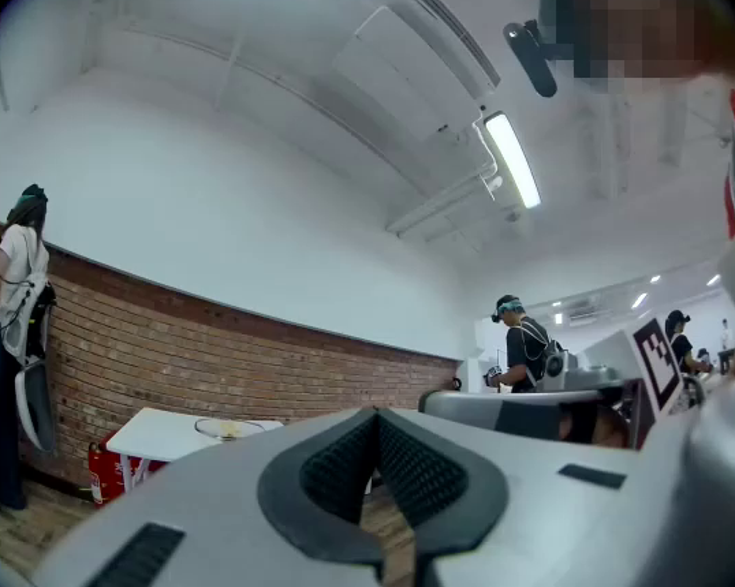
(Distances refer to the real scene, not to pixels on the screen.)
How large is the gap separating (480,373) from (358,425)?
3838mm

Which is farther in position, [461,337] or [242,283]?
[461,337]

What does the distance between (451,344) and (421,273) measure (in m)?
1.139

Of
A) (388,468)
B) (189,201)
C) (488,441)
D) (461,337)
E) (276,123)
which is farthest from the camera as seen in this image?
(461,337)

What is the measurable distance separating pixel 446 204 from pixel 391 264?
91.5 cm

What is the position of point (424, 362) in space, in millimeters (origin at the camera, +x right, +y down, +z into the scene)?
(734, 891, 2533)

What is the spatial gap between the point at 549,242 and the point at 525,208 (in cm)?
119.5

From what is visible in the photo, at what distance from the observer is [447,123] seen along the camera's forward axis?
1356 millimetres

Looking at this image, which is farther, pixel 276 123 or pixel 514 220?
pixel 514 220

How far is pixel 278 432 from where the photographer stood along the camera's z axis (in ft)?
0.249

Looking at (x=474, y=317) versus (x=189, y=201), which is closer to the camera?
(x=189, y=201)

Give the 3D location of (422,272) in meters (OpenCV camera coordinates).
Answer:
(0.758, -0.296, 2.787)

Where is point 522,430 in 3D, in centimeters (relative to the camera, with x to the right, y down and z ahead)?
(7.6, 6.6, 7.4)

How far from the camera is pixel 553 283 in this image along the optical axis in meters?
2.514

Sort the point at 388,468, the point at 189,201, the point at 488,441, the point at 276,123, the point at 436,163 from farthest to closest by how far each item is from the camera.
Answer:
the point at 436,163
the point at 276,123
the point at 189,201
the point at 388,468
the point at 488,441

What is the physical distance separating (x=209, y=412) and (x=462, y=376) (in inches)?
126.59

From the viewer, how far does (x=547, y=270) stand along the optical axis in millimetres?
2612

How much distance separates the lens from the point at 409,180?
221.7cm

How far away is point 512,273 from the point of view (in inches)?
117.96

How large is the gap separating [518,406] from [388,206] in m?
2.851

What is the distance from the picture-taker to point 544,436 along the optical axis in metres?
0.068

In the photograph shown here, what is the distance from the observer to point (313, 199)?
1.853 meters

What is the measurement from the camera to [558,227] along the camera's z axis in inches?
100.18
